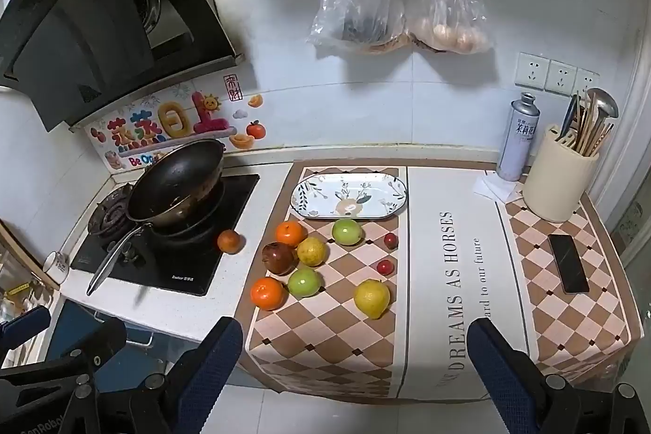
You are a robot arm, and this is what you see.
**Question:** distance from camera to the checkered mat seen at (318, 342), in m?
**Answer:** 0.488

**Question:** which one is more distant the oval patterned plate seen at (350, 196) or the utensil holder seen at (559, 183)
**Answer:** oval patterned plate

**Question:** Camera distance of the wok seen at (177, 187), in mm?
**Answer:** 727

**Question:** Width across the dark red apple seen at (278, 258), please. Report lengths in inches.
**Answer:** 2.6

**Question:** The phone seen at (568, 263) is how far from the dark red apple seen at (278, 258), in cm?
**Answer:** 62.7

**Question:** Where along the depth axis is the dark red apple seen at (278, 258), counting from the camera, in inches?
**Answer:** 22.0

